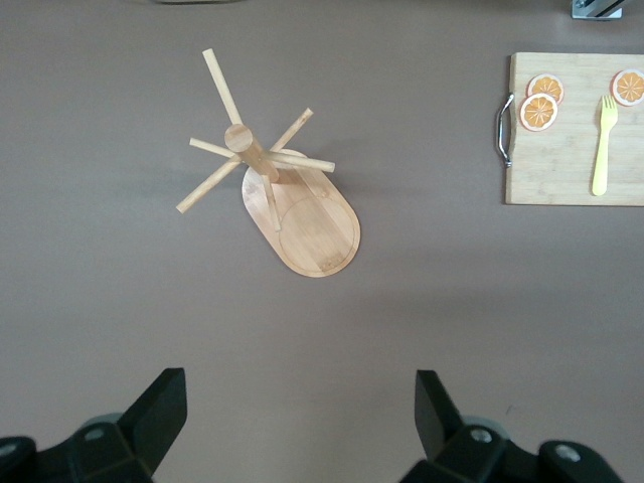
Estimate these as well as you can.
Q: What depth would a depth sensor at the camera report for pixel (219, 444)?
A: 64.9 centimeters.
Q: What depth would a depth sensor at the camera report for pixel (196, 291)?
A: 62.9 centimeters.
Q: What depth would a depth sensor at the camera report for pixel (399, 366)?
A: 65.1 centimeters.
